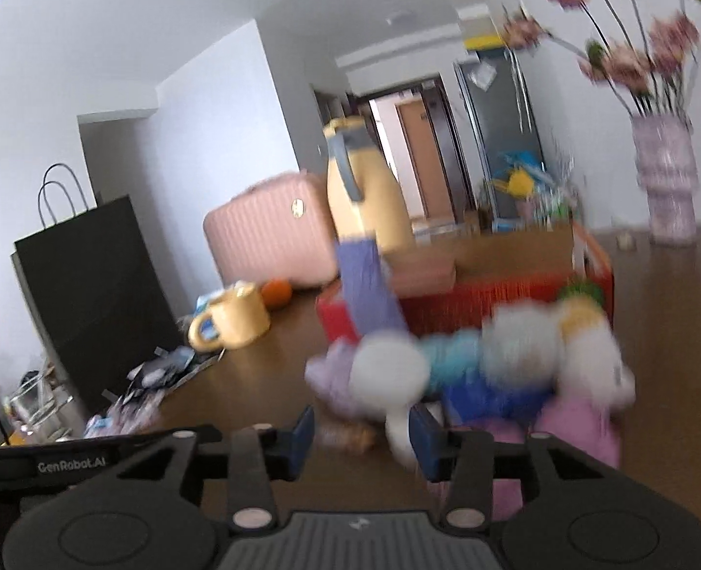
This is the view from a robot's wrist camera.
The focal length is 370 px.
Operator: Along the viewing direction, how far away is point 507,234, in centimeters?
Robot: 52.4 centimeters
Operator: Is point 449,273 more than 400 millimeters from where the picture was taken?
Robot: yes
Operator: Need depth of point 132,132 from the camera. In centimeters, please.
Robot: 333.7 centimeters
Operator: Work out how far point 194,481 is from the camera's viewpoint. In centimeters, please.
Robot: 7.7 centimeters
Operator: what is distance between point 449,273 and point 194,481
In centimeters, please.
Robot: 48.9 centimeters
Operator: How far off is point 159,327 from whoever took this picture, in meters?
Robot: 0.632 meters
